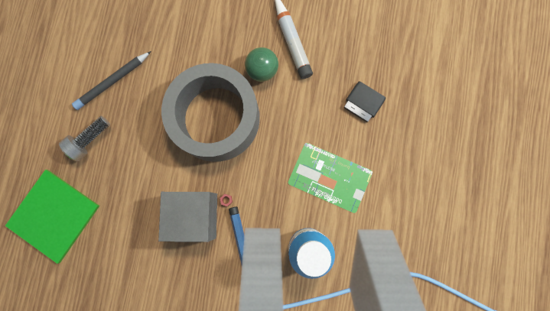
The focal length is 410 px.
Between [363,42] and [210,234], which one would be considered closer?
[210,234]

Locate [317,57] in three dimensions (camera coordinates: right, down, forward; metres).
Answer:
(0.052, -0.120, 0.502)

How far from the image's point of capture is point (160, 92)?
19.78 inches

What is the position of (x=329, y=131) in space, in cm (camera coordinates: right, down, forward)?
(6.5, -2.9, 49.0)

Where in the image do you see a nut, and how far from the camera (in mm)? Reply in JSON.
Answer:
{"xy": [222, 199], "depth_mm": 477}

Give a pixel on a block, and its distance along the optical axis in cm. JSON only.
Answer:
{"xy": [187, 216], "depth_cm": 43.1}

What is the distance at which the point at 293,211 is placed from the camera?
479 millimetres

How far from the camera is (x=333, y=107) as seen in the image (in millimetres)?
494

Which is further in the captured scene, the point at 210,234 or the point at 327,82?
the point at 327,82

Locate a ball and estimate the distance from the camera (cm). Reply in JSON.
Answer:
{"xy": [261, 64], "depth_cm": 46.3}

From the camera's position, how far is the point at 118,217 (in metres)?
0.48

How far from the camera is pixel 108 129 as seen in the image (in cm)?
49.9

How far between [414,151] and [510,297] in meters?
0.19

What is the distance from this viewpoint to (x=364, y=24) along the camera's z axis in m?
0.51

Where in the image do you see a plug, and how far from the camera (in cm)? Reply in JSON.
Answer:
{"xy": [364, 102], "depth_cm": 48.4}

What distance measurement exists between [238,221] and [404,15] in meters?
0.32

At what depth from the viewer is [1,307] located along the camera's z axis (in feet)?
1.56

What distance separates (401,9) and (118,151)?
15.28 inches

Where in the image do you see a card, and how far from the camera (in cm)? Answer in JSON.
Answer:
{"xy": [330, 177], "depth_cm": 48.2}

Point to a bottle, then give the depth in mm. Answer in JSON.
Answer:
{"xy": [310, 253], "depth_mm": 368}

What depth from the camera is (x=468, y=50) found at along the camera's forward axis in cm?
49.8

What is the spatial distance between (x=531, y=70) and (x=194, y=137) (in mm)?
411
